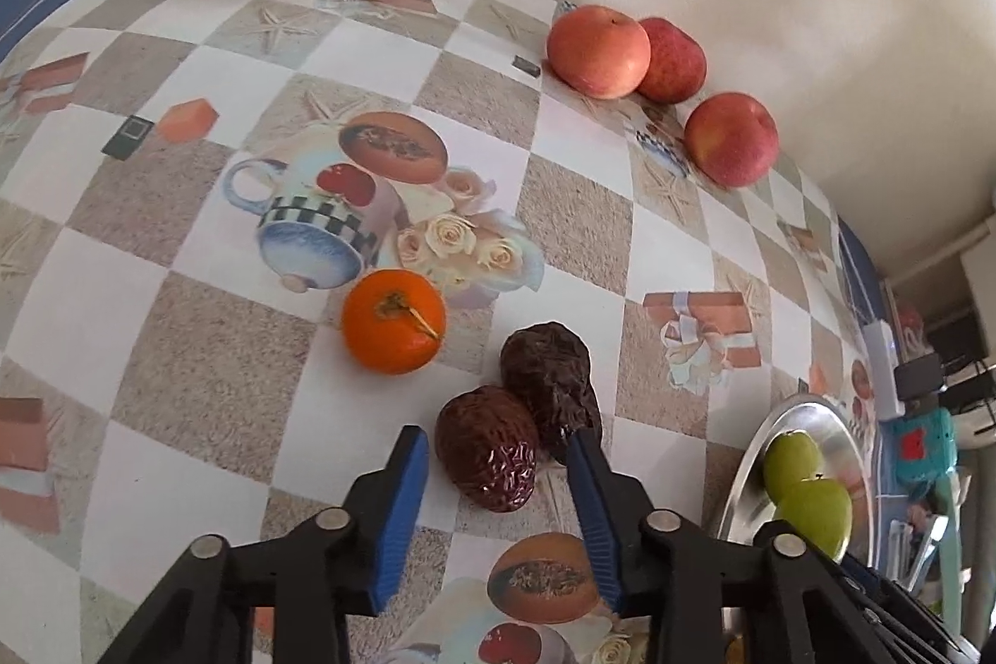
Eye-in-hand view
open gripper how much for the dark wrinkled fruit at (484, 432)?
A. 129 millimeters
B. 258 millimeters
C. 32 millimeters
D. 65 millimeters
C
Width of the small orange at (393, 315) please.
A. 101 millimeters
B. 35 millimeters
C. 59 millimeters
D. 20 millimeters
B
